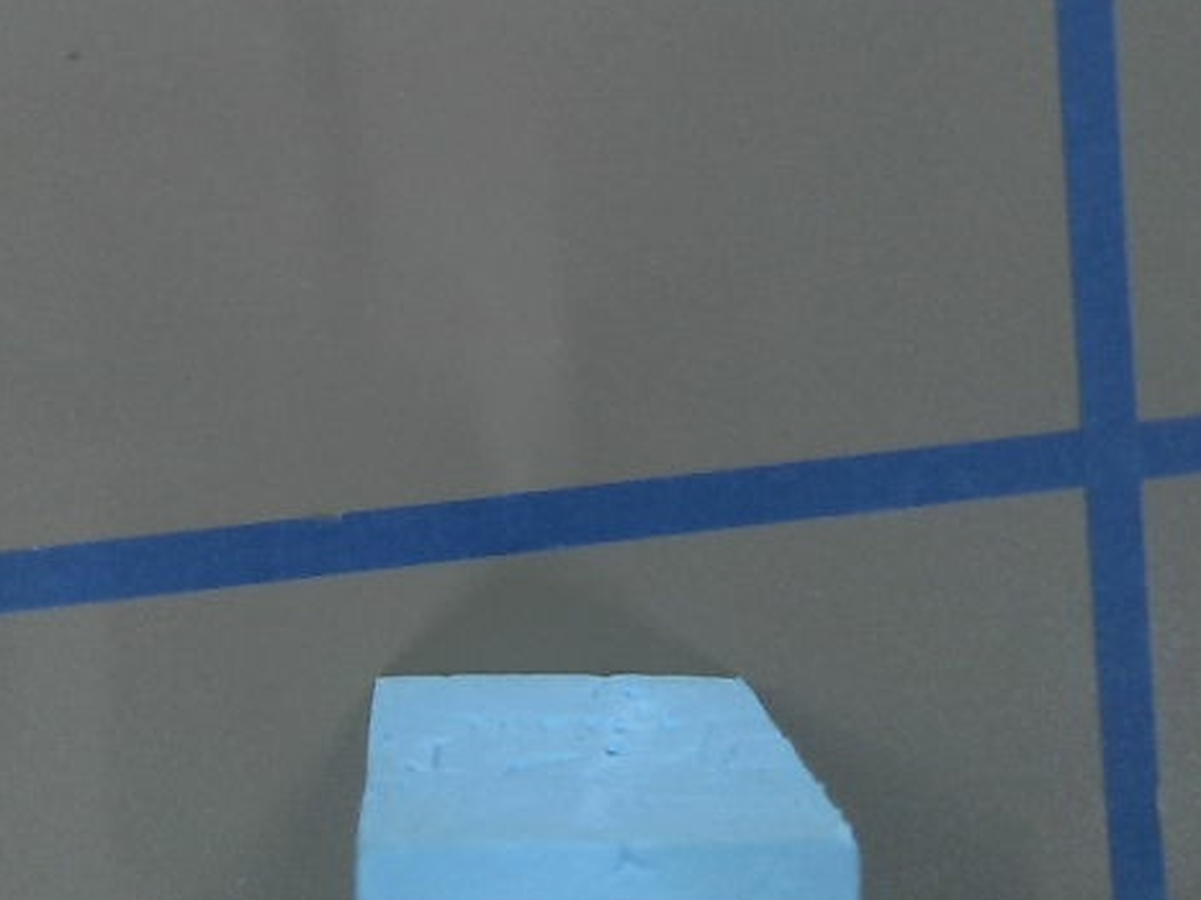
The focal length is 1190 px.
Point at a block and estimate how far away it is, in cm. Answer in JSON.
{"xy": [600, 813], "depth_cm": 14.9}
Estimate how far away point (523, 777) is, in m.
0.159
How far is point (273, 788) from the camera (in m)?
0.198
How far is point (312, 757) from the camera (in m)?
0.198
